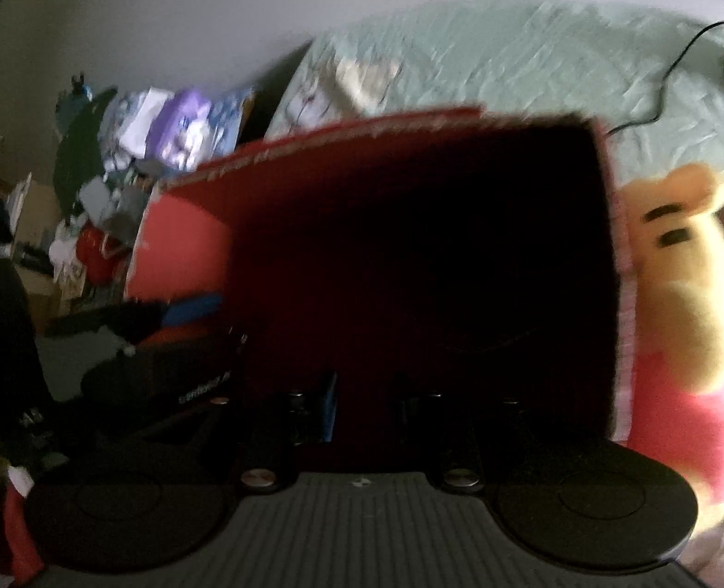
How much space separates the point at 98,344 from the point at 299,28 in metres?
0.540

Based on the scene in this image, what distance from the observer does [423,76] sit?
324 mm

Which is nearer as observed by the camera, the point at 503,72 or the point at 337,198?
the point at 337,198

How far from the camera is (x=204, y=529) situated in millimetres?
41

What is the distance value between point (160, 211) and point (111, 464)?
0.233m

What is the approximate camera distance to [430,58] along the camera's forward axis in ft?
1.076

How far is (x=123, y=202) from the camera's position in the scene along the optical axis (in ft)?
1.402

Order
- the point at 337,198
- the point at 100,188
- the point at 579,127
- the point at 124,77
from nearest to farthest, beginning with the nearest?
the point at 579,127 → the point at 337,198 → the point at 100,188 → the point at 124,77

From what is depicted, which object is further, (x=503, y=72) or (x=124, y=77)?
(x=124, y=77)

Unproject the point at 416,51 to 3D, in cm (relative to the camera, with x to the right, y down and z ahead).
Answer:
(6.6, -29.3, 34.0)

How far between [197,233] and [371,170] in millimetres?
169

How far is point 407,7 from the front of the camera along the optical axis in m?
0.364

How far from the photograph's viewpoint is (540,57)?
270 millimetres

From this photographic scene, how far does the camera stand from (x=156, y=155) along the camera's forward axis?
0.455 meters

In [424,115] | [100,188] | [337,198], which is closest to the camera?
[424,115]

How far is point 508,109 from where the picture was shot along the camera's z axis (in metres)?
0.270

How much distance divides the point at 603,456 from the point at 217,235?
0.311 m

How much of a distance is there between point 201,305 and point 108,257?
39.8cm

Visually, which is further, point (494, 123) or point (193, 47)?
point (193, 47)

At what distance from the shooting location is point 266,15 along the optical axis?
1.332 ft

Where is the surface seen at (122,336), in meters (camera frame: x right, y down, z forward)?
(-0.145, 0.026, 0.173)

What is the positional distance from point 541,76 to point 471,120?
237 millimetres

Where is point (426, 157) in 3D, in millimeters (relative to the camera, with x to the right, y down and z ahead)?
(33, -69, 164)
